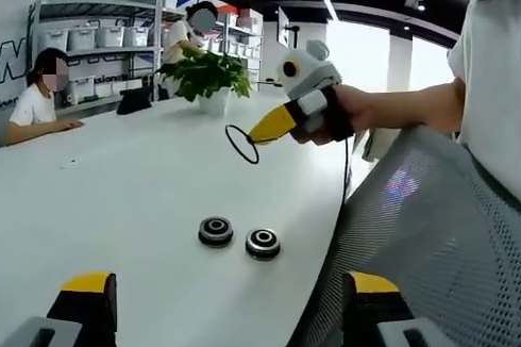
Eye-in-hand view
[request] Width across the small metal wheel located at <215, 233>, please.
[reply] 4.2 cm
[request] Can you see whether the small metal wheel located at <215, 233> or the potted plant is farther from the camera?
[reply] the potted plant
